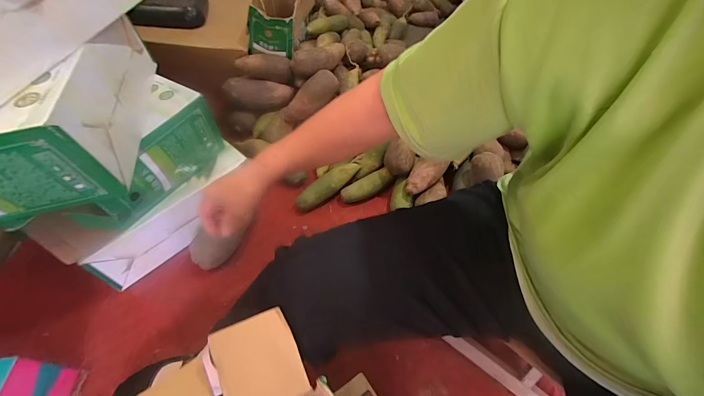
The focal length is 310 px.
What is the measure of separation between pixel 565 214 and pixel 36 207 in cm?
63.1

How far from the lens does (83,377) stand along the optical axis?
546 millimetres

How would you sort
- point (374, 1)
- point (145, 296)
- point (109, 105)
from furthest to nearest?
point (374, 1) → point (145, 296) → point (109, 105)

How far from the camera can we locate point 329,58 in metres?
0.87

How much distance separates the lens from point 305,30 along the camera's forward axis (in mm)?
1015

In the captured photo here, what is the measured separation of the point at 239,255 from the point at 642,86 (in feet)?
2.31

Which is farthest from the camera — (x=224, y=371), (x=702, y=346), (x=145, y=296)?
(x=145, y=296)

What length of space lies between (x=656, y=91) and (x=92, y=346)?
823 mm

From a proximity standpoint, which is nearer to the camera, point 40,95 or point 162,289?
point 40,95

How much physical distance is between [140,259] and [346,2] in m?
1.16

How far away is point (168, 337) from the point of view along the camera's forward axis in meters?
0.60

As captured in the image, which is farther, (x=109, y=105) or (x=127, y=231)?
(x=127, y=231)

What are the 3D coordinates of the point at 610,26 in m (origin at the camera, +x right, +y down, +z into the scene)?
(0.123, -0.081, 0.147)

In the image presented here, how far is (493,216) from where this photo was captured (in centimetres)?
37.1

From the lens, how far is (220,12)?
1.09 m

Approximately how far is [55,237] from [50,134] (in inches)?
10.73

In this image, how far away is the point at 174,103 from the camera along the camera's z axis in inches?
23.01

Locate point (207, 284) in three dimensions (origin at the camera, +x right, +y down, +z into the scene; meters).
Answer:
(-0.308, 0.184, 0.658)

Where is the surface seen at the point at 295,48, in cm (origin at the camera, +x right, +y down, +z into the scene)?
(-16.8, -44.2, 91.0)

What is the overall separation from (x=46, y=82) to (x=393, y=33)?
117.7cm

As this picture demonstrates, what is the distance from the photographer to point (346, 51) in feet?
3.03

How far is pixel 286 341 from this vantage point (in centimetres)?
25.9

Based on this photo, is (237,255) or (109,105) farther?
(237,255)
